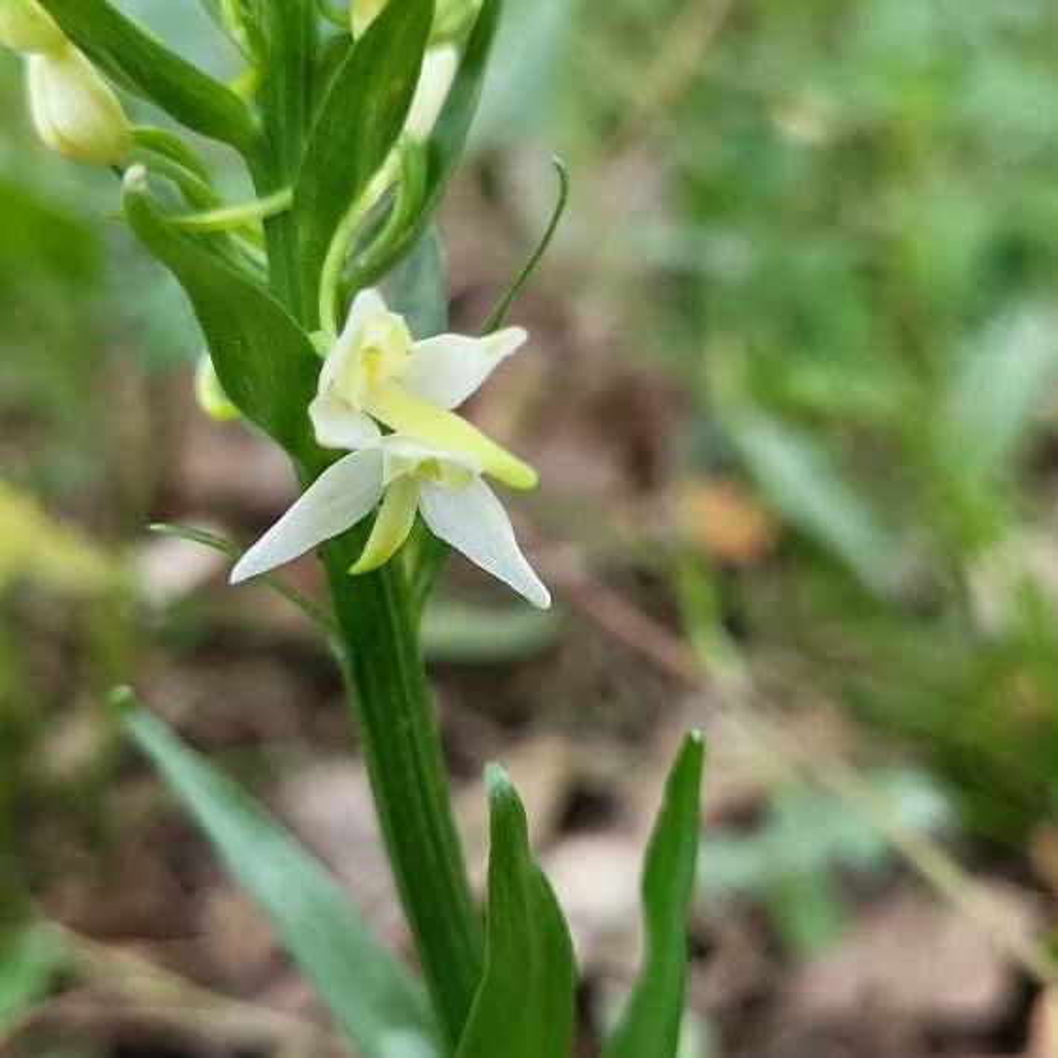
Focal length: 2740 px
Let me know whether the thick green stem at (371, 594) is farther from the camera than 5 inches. Yes
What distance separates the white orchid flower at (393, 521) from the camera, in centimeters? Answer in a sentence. From where the picture was taken, the white orchid flower at (393, 521) is about 17.1 centimeters away.
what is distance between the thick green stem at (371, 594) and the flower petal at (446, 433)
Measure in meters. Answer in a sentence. From the thick green stem at (371, 594) to the flower petal at (446, 433) it is 0.020 meters.
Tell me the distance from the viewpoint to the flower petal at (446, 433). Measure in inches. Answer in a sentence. Relative to the camera, the flower petal at (446, 433) sits at a depth of 6.6 inches.
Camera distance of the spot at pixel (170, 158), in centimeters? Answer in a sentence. Looking through the camera, the spot at pixel (170, 158) is about 18.0 centimeters away.
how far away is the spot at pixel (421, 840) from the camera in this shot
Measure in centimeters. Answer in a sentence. From where the picture was taken, the spot at pixel (421, 840) is about 19.4 centimeters away.
